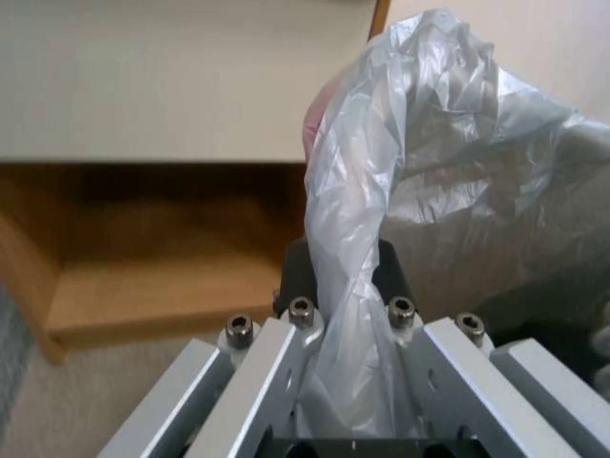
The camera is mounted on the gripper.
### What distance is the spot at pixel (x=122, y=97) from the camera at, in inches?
Close to 10.6 in.

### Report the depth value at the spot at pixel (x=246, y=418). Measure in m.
Roughly 0.066 m from the viewpoint.

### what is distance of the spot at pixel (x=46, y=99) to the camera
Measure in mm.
254 mm or so.

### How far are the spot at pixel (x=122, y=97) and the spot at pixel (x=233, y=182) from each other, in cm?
Roughly 36.3 cm.

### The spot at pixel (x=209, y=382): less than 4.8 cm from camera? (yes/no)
no

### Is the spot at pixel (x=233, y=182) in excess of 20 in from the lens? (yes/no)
yes

